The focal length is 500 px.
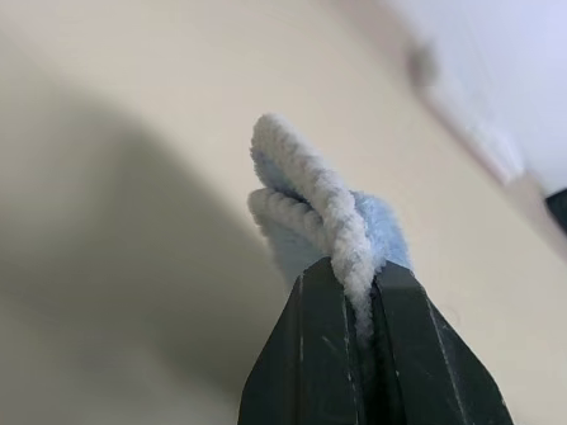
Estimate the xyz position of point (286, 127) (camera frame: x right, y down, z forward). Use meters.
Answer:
(0.001, -0.018, 0.110)

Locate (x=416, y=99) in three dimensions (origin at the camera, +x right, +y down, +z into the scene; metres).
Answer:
(0.146, -0.123, 0.546)

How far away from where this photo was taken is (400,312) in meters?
0.070

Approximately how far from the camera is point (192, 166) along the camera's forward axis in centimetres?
20.5

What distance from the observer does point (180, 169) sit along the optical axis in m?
0.200

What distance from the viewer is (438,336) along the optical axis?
6.7 cm

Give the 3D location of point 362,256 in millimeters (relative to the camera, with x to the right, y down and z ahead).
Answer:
(12, 7, 78)

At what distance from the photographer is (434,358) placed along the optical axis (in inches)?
2.51

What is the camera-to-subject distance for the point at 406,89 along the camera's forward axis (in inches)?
21.24

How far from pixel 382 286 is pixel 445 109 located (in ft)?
1.699

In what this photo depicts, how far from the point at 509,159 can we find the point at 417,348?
24.77 inches

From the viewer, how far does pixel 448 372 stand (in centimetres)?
6.2

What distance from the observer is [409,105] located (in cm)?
51.7

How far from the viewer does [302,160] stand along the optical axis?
0.099 m
